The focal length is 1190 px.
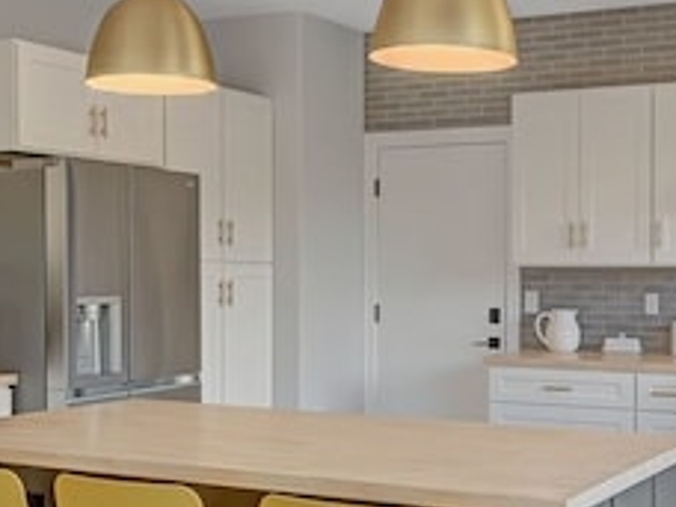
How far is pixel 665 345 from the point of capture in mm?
6035

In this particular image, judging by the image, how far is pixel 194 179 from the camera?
5.64 meters

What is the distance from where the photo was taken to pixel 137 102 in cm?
551

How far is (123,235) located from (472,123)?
2.32 meters

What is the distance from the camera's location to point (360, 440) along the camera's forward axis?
9.29 ft

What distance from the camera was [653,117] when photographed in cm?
572

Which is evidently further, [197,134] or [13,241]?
[197,134]

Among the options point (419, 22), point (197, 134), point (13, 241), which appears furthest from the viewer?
point (197, 134)

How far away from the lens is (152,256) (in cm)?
526

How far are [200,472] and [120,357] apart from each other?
2610 mm

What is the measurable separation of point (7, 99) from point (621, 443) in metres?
3.05

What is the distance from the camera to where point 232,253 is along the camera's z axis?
6081 millimetres

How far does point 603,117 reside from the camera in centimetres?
585

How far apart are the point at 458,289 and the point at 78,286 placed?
8.08ft

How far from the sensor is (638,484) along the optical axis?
2633 mm

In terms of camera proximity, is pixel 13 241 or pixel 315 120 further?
pixel 315 120

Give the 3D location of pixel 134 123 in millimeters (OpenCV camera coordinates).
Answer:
(-912, -588, 5474)

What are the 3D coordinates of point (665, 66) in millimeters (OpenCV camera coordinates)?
(1683, -957, 6037)

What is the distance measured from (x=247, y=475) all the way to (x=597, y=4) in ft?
14.0

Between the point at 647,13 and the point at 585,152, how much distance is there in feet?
2.78

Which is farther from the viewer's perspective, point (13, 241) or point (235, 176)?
point (235, 176)

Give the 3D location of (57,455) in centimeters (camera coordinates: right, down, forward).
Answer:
(-63, 46, 274)

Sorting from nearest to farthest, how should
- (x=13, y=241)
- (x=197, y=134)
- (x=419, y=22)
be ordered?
(x=419, y=22)
(x=13, y=241)
(x=197, y=134)
